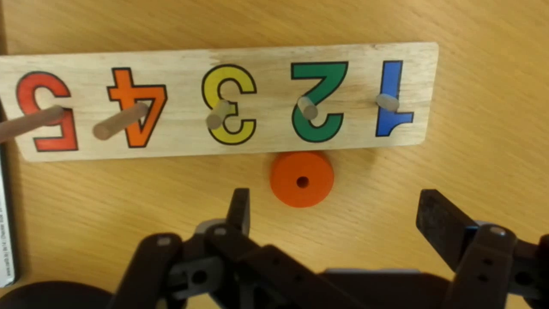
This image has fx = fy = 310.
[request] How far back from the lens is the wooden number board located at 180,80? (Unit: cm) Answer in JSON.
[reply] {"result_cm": 15.3}
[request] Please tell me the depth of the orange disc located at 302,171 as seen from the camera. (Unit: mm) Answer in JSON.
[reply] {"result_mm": 176}
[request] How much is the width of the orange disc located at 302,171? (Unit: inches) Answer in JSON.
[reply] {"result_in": 1.4}
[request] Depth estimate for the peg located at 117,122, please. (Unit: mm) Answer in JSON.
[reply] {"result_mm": 127}
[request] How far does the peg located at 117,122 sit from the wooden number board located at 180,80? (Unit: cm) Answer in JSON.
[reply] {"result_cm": 3.9}
